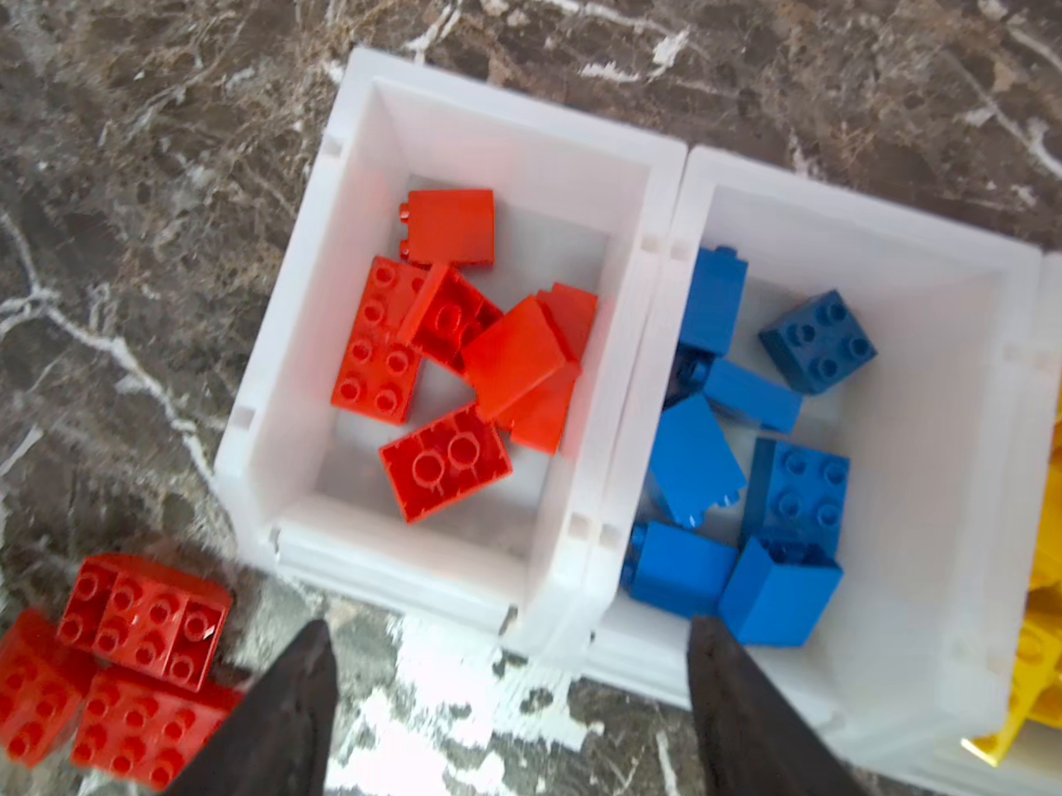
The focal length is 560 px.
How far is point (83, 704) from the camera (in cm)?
22.4
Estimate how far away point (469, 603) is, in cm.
20.6
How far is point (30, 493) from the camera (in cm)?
25.1
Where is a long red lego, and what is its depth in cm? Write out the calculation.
Position in the image: (145, 614)
Edges: (73, 591), (217, 642)
Span in the image = √((217 - 73)² + (642 - 591)²) = 153 px
Physical span ≈ 6.1 cm
Depth = focal length × physical span / span in the image = 560 × 6.1 / 153 = 22.3 cm
